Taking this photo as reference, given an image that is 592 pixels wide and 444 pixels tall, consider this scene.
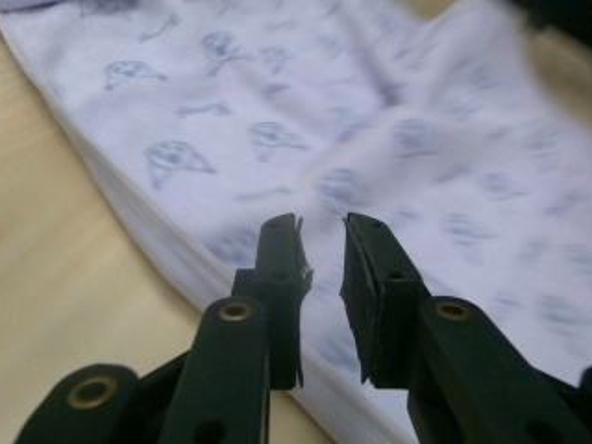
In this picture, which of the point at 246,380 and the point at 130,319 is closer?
the point at 246,380

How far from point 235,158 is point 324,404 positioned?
4.41 inches

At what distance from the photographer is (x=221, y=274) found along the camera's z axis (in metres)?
0.13

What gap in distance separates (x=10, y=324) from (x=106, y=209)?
0.05 m

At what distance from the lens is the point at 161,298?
14.2 centimetres

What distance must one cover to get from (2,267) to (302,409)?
0.363 ft

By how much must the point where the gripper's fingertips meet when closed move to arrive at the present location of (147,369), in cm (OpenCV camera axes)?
(-5.5, 4.1, 1.7)

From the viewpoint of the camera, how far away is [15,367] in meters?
0.12

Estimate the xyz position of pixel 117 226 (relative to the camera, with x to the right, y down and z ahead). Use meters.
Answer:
(-0.070, 0.002, 0.154)

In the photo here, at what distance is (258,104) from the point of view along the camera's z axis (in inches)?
8.30

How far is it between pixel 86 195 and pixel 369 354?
0.13 metres

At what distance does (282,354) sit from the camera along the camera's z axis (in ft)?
0.24

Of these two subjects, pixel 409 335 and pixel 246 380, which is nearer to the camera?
pixel 246 380

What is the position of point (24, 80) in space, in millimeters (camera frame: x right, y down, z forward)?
(-123, -64, 177)

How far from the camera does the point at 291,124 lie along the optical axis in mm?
210

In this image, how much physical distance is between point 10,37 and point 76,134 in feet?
0.24

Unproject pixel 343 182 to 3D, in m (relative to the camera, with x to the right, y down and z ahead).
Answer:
(0.022, -0.019, 0.190)

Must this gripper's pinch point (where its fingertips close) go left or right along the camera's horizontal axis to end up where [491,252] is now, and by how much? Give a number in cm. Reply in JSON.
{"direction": "right", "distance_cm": 9.3}

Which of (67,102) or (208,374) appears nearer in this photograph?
(208,374)

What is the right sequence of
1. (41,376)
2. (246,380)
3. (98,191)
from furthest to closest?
(98,191), (41,376), (246,380)

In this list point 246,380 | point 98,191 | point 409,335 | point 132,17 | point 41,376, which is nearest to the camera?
point 246,380

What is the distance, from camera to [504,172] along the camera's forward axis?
0.25 meters

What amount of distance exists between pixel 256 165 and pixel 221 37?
9.6cm

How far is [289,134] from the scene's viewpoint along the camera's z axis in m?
0.20

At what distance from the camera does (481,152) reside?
0.25m

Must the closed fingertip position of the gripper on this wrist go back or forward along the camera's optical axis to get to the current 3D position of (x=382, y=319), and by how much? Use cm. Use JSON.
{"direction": "back", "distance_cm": 4.0}

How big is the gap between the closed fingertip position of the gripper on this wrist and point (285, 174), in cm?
8.0
